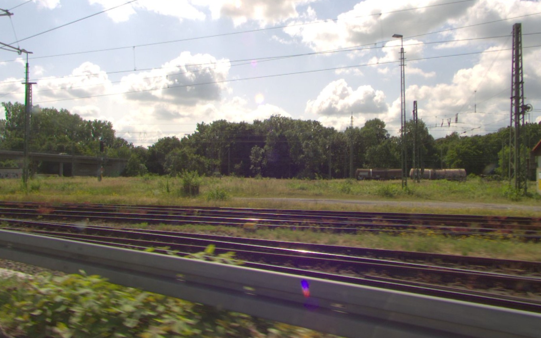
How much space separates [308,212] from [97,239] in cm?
1078

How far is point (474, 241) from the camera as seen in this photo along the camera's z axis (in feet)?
31.6

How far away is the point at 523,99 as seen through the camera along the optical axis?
27624mm

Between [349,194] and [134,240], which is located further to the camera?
[349,194]

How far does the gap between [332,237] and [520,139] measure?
24324mm

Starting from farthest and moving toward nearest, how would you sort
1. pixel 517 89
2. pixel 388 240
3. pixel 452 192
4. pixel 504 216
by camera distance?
pixel 452 192 → pixel 517 89 → pixel 504 216 → pixel 388 240

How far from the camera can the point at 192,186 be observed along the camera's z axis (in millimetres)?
25861

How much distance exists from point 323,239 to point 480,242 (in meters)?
3.90

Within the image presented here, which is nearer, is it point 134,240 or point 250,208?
point 134,240

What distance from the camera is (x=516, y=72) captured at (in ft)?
91.1

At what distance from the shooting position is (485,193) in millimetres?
30391

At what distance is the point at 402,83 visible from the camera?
31.4 meters

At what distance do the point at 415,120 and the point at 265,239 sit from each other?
5217cm

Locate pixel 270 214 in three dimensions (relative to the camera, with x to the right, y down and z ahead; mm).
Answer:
(-15, 1905, 17028)

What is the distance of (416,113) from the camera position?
188ft

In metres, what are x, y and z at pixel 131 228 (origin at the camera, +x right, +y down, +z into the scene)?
(-4.07, 1.69, 11.51)

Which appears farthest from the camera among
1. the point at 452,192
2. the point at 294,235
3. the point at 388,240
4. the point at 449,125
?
the point at 449,125

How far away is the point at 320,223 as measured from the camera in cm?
1384

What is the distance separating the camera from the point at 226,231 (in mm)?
11809

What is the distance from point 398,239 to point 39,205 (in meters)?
19.2

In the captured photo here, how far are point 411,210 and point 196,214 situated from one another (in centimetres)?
1029

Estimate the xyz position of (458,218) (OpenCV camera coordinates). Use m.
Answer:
(8.14, 2.06, 16.75)

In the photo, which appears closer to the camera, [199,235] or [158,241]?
[158,241]
